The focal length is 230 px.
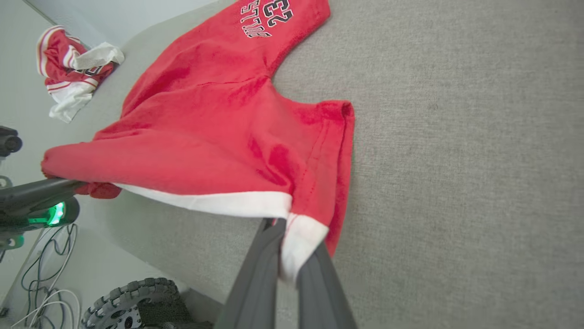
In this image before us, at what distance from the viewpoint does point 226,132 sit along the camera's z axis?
0.699 ft

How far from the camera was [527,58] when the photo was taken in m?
0.153

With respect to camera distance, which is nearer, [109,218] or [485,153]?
[485,153]

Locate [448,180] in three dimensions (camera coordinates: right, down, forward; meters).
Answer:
(0.103, 0.010, 0.144)

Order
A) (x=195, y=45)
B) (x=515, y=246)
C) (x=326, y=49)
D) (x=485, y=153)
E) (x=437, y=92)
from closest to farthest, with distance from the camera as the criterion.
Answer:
1. (x=515, y=246)
2. (x=485, y=153)
3. (x=437, y=92)
4. (x=326, y=49)
5. (x=195, y=45)

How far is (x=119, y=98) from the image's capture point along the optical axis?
36.9cm

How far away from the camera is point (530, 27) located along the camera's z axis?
0.528ft

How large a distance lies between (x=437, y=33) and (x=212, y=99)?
0.217m

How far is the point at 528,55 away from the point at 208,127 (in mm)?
268

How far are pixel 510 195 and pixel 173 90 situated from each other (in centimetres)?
31.7

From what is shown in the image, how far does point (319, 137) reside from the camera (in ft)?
0.566

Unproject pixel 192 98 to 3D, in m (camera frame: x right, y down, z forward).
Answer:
(-0.105, -0.070, 0.237)

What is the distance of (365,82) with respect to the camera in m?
0.191

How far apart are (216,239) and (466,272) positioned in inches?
7.25

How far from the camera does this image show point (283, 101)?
8.22 inches

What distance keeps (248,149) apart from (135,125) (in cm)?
14.7

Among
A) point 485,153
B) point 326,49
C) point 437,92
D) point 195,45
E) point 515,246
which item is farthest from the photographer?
point 195,45

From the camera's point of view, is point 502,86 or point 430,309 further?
point 502,86

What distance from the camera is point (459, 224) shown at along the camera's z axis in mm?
134

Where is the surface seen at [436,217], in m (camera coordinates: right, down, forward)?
(0.092, 0.034, 0.140)

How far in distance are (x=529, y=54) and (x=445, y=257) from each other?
6.32 inches

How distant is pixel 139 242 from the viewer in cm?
24.3

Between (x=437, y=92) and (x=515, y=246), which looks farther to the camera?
(x=437, y=92)
